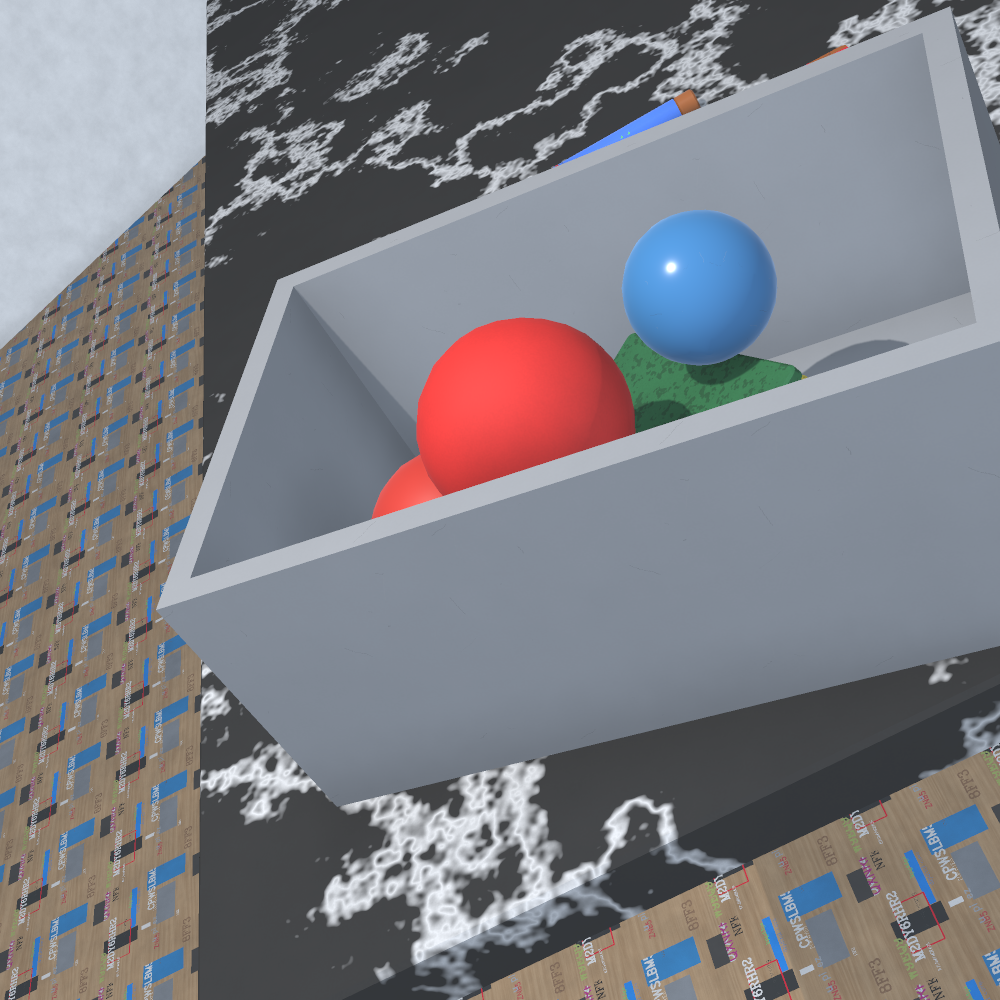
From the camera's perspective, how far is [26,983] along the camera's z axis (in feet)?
6.926

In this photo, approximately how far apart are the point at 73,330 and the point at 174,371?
55.2 centimetres

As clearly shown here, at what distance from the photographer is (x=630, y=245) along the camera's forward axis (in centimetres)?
64.9

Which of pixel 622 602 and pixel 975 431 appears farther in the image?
pixel 622 602

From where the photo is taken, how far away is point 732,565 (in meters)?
0.503

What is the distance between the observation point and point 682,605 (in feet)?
1.700

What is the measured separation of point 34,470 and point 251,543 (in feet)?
9.123

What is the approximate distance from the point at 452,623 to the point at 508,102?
1.846ft

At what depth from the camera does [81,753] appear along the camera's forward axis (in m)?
2.431

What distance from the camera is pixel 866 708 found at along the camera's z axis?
1.717 ft

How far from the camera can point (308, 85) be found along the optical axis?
1221mm

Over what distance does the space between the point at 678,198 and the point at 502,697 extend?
21.6 cm

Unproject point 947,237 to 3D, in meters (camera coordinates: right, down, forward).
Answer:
(0.179, -0.105, 0.630)

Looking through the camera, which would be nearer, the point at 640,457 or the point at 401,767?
the point at 640,457

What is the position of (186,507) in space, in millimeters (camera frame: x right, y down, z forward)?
(-561, 13, 2817)

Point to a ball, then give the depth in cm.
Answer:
[699, 287], 55.3 cm

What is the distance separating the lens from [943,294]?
648mm

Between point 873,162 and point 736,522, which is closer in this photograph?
point 736,522
